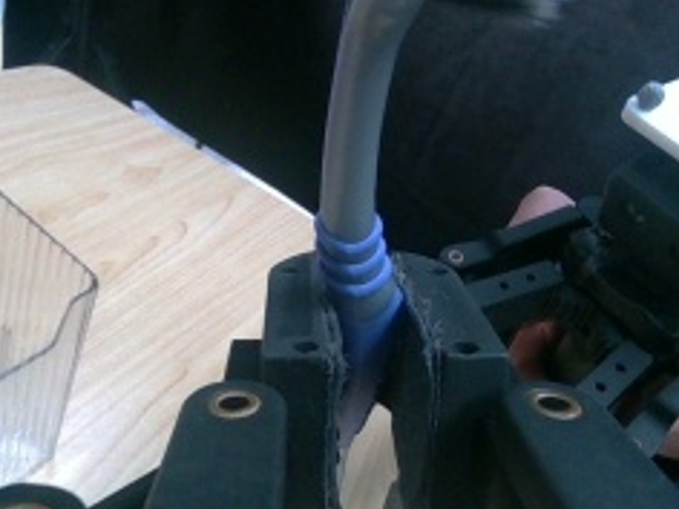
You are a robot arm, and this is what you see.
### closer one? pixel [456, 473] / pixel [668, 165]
Pixel [456, 473]

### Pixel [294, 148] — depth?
About 55.6 in

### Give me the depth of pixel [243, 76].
About 55.8 in

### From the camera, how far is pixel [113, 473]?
About 11.2 in

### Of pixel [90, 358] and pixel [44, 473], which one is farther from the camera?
Pixel [90, 358]

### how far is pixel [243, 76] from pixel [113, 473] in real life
About 49.0 in

